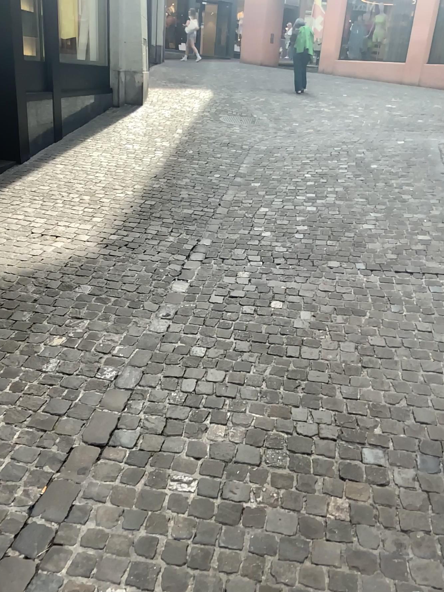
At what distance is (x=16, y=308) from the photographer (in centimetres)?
314

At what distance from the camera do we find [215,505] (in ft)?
6.35

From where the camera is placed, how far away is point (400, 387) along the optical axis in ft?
8.50

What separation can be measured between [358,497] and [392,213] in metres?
3.31

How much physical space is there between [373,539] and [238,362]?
1.15 metres

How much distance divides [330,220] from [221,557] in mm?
3411

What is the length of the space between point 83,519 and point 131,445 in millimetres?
404

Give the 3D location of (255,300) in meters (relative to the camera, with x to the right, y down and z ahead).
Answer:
(0.22, 0.03, 3.37)

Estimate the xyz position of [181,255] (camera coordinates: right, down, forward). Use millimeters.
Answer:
(-306, -300, 3949)

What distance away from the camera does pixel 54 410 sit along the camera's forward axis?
2369 millimetres

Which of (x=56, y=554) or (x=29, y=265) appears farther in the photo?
(x=29, y=265)

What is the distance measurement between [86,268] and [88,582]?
237 centimetres

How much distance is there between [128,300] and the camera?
3317 mm

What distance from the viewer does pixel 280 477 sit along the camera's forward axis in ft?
6.78

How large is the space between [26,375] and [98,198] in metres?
2.69

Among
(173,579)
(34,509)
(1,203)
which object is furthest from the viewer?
(1,203)

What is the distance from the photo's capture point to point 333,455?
2.18 metres

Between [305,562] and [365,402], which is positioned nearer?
[305,562]

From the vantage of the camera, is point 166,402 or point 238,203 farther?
point 238,203

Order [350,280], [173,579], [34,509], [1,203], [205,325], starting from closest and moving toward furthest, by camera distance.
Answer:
[173,579] < [34,509] < [205,325] < [350,280] < [1,203]

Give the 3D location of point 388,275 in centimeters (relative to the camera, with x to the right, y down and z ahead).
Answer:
(116, -14, 370)

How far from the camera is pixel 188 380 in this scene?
8.61 ft

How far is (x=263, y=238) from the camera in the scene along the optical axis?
429 cm
